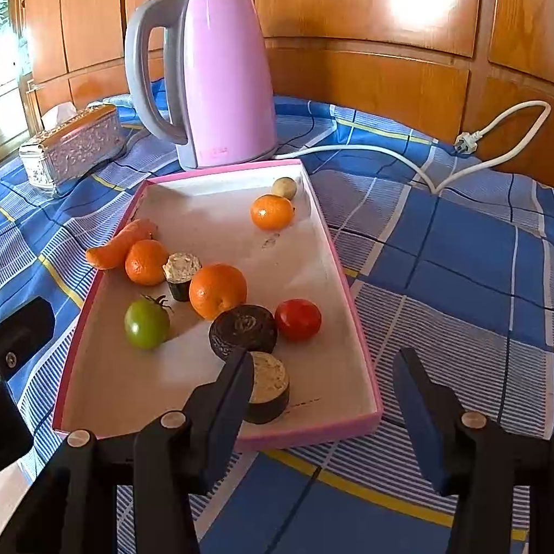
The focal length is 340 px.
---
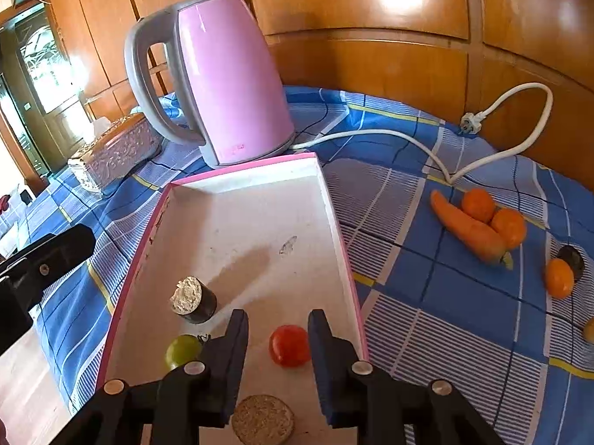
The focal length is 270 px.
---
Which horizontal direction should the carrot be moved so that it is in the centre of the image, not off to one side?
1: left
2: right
1

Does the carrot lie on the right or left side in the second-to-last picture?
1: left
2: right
1

